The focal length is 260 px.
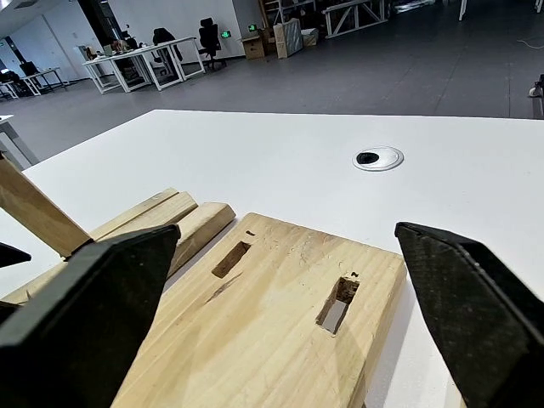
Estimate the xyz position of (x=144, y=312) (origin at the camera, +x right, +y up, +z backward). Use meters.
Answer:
(-0.039, -0.027, -0.074)

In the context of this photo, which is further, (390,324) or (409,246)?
(390,324)

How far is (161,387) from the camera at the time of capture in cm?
13.8

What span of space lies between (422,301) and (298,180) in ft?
0.804

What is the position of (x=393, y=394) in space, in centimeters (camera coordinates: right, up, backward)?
(6.0, -9.3, -13.6)

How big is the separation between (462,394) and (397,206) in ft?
0.654

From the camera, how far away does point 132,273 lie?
2.74 inches

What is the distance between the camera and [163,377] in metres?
0.141

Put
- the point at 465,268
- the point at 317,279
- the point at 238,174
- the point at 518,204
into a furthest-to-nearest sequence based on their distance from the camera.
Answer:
the point at 238,174, the point at 518,204, the point at 317,279, the point at 465,268

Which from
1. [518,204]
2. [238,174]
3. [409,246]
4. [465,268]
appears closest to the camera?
[465,268]

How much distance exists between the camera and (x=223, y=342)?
149 mm

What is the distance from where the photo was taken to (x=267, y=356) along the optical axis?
0.137 meters

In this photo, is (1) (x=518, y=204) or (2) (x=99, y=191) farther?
(2) (x=99, y=191)

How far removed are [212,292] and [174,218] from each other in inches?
5.30

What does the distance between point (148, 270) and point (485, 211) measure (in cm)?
25.4

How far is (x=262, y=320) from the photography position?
15.4 cm

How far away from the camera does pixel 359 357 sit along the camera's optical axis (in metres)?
0.128

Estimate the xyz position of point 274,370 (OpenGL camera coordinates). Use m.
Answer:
(-0.003, -0.077, -0.132)

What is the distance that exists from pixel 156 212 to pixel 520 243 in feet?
1.091

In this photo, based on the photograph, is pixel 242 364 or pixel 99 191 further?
pixel 99 191

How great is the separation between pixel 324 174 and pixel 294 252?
0.153 m

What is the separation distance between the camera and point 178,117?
0.650 metres

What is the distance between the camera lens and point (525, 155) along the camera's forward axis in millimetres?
257
